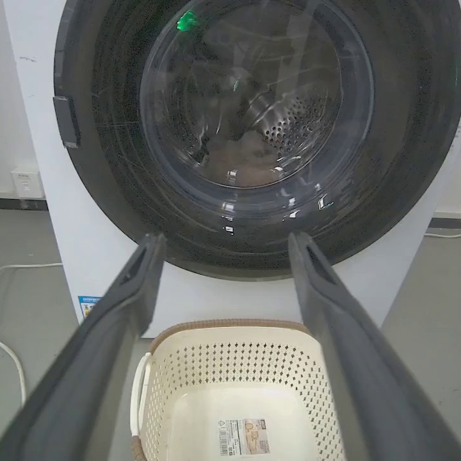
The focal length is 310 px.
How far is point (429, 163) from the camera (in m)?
0.398
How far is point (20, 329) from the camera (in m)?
0.681
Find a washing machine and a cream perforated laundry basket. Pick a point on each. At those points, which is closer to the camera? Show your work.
Washing machine: pixel (245, 120), depth: about 46.1 cm
Cream perforated laundry basket: pixel (230, 399), depth: about 57.5 cm
Comparison: 46.1 < 57.5
Closer: washing machine
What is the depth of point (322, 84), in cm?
42.7
